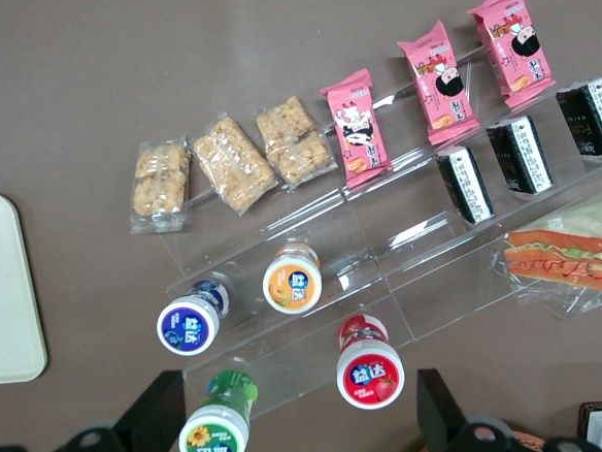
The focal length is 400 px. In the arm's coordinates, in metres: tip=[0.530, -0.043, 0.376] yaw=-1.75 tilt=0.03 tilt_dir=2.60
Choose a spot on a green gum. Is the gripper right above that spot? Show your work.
Green gum: pixel (216, 427)
Going straight down, the gripper lands at: (326, 232)
Gap right in the picture ≈ -0.088 m
Gap up in the picture ≈ -0.127 m
Picture right, in the arm's axes = (cos(yaw), sin(yaw)) = (cos(-1.75), sin(-1.75)) = (-0.178, -0.984)
Picture up, in the arm's axes = (-sin(yaw), cos(yaw)) = (0.984, -0.178)
Move = gap right × picture right + gap up × picture up = -0.088 × (-0.178, -0.984) + (-0.127) × (0.984, -0.178) = (-0.109, 0.109) m
New position = tip + move = (0.530, -0.043) + (-0.109, 0.109) = (0.421, 0.066) m
Distance to move = √((-0.109)² + 0.109²) = 0.154 m
Lined up (within 0.02 m)? 0.154 ≥ 0.02, so no
